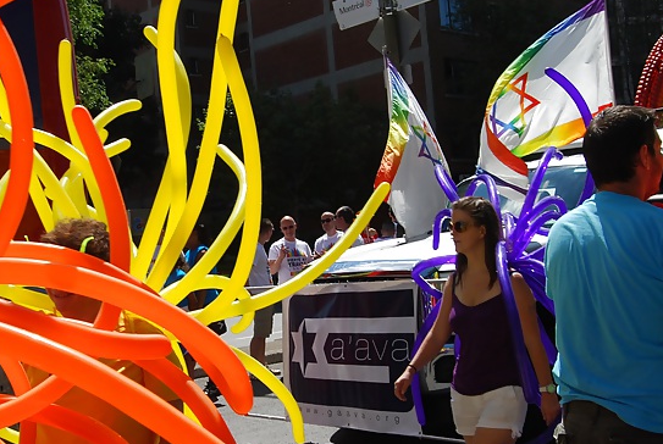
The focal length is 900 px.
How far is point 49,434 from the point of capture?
258cm

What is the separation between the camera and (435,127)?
1361 inches

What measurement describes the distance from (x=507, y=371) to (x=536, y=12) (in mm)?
32295

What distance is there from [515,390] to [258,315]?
5905mm

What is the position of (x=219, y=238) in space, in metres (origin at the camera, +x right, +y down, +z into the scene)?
(-0.35, 0.05, 2.81)

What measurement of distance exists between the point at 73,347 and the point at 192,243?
13.1m

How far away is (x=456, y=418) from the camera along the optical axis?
14.4ft

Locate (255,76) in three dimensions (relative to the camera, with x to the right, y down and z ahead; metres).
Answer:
(-3.52, -6.72, 41.99)

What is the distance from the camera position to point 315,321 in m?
6.60

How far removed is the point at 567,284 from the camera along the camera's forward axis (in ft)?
9.49

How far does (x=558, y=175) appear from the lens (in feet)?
25.3

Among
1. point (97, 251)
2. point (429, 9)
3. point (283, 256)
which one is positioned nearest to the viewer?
point (97, 251)

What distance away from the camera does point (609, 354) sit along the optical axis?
2.73 metres

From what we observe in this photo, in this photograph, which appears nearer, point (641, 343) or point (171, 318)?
point (171, 318)

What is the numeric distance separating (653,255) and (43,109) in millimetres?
4445

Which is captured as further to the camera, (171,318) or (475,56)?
(475,56)

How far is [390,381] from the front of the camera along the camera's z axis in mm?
6133

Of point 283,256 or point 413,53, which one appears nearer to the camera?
point 283,256

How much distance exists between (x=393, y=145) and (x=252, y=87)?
33320 mm

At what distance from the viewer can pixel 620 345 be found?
271 cm

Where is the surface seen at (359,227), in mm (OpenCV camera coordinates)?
(79, 17, 2614)

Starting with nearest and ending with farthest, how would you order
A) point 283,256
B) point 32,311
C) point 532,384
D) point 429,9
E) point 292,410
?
1. point 32,311
2. point 292,410
3. point 532,384
4. point 283,256
5. point 429,9

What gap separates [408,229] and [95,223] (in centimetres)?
534
